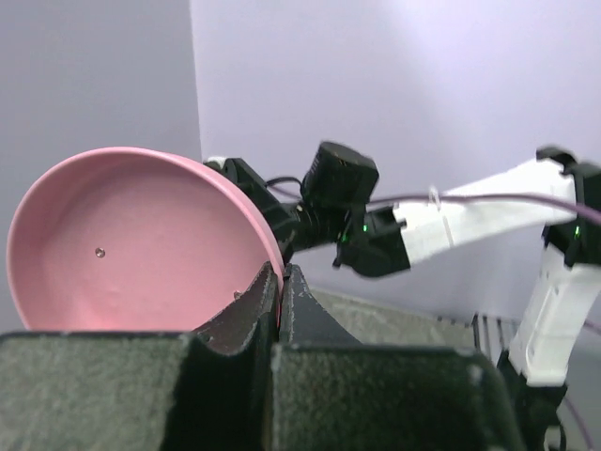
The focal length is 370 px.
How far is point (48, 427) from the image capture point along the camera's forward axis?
1.14 inches

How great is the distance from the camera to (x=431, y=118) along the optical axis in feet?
2.321

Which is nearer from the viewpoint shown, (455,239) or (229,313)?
(229,313)

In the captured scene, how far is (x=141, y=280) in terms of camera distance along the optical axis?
0.160m

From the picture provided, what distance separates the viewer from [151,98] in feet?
2.440

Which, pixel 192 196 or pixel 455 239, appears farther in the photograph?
pixel 455 239

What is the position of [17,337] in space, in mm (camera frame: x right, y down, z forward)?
(-26, 10, 34)

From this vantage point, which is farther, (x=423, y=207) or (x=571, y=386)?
(x=571, y=386)

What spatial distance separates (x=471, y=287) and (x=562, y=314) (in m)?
0.382

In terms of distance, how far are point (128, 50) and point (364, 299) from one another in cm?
74.8

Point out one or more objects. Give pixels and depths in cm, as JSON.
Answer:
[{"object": "pink lid", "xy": [131, 244], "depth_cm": 15.6}]

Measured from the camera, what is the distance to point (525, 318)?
1.645ft

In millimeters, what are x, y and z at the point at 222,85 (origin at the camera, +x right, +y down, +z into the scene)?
(-175, -323, 830)

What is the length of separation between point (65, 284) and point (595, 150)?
31.49 inches

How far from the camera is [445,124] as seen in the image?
2.306 feet

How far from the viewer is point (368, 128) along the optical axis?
757 millimetres

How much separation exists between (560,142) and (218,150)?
71.4cm

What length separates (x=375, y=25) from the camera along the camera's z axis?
674 mm
